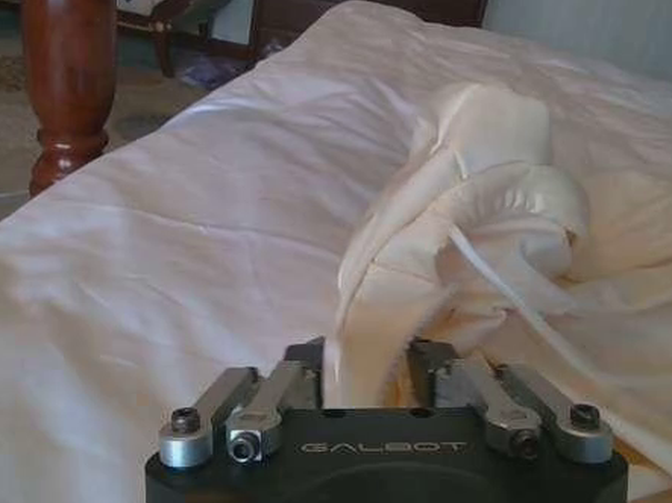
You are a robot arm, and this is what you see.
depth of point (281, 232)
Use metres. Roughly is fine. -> 0.36 metres
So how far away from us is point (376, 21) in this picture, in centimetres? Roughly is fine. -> 134 centimetres
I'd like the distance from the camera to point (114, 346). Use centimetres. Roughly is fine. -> 26 centimetres
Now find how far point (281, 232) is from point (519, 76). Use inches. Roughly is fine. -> 33 inches
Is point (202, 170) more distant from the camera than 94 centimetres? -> nope
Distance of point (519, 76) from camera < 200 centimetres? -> yep
